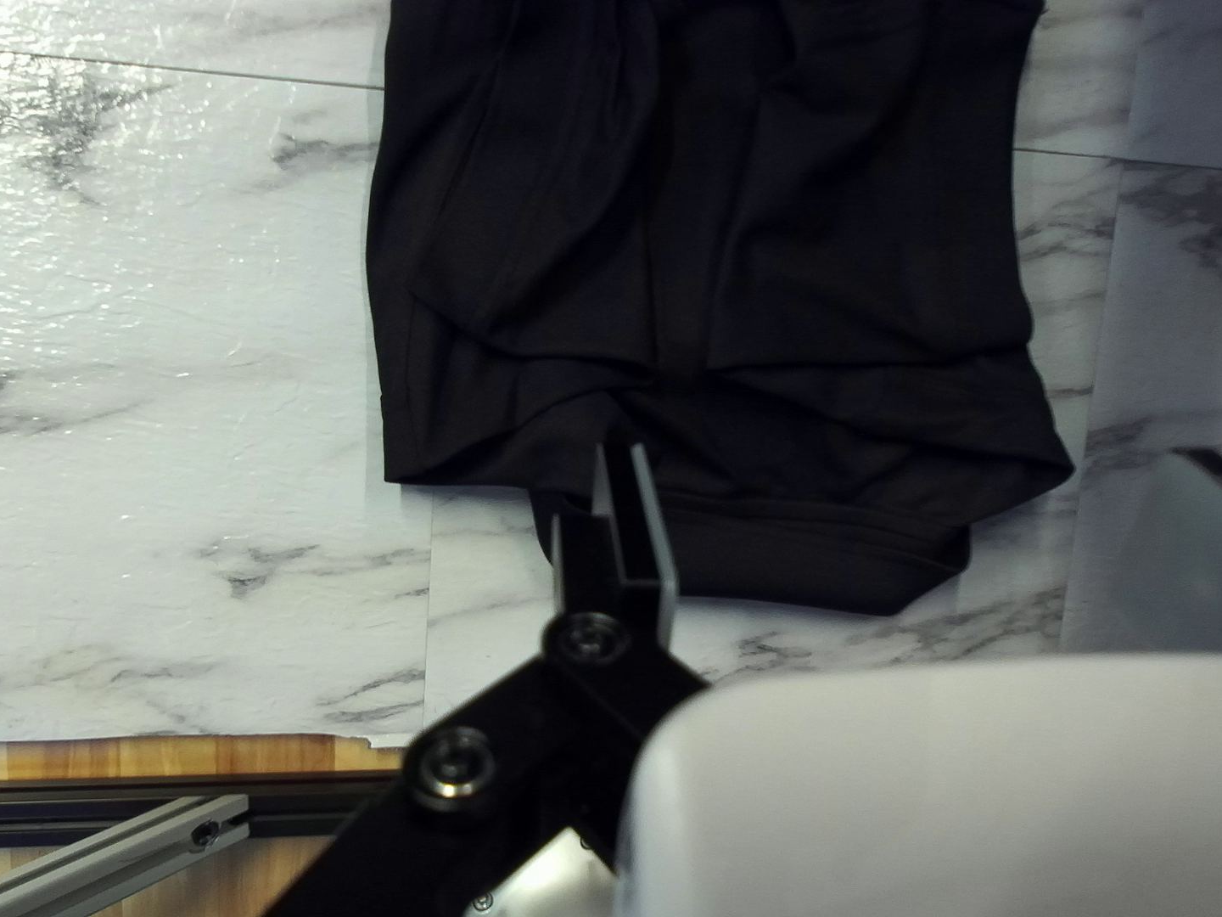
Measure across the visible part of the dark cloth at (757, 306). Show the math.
True size ≈ 27.7 cm
Edge pixels: (372, 306), (1028, 306)
Size in the image = 1028 − 372 = 656 px
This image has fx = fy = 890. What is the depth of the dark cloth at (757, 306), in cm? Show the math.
Depth = focal length × true size / size in the image = 890 × 27.7 / 656 = 37.6 cm
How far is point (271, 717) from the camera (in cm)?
38.6
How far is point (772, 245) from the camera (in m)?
0.370
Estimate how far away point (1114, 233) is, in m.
0.412
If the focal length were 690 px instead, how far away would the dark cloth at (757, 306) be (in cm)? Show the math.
Depth = focal length × true size / size in the image = 690 × 27.7 / 656 = 29.1 cm
